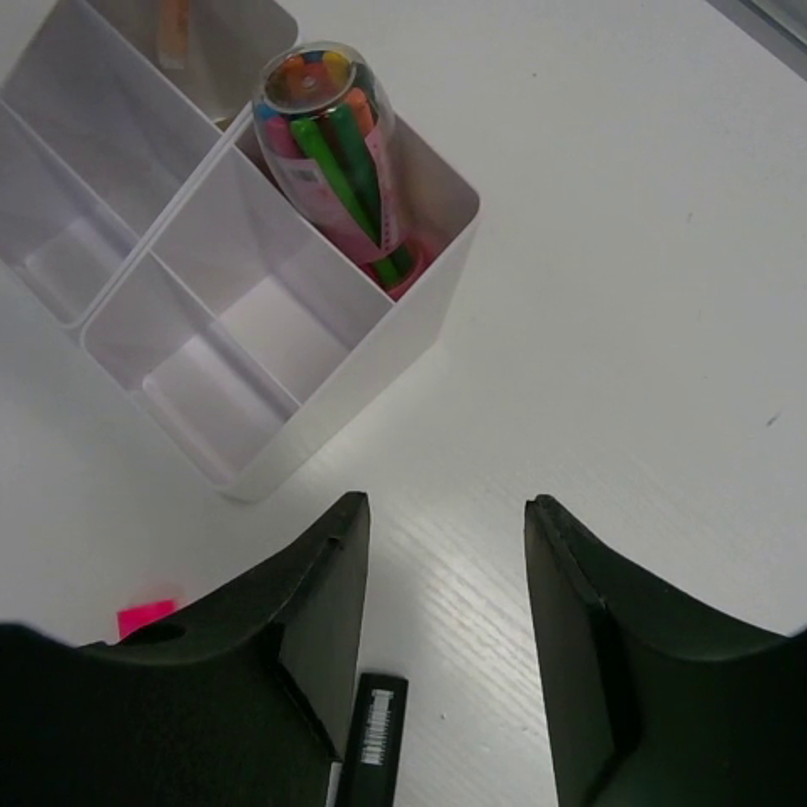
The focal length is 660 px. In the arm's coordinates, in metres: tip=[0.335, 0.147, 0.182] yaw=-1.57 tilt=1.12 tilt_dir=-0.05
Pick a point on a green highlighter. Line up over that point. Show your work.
Green highlighter: pixel (308, 138)
Spot straight below the gripper: (409, 553)
Offset right in the picture ≈ -0.042 m
Offset up in the picture ≈ 0.128 m
Picture right, in the arm's axes = (cos(yaw), sin(yaw)) = (cos(-1.57), sin(-1.57)) = (0.001, -1.000)
Picture up, in the arm's axes = (-sin(yaw), cos(yaw)) = (1.000, 0.001)
Move = offset right × picture right + offset up × picture up = -0.042 × (0.001, -1.000) + 0.128 × (1.000, 0.001) = (0.128, 0.042) m
Goal = tip + move = (0.335, 0.147) + (0.128, 0.042) = (0.463, 0.189) m
Length of the move = √(0.128² + 0.042²) = 0.135 m
Lined up before moving (within 0.02 m)? 0.135 ≥ 0.02, so no
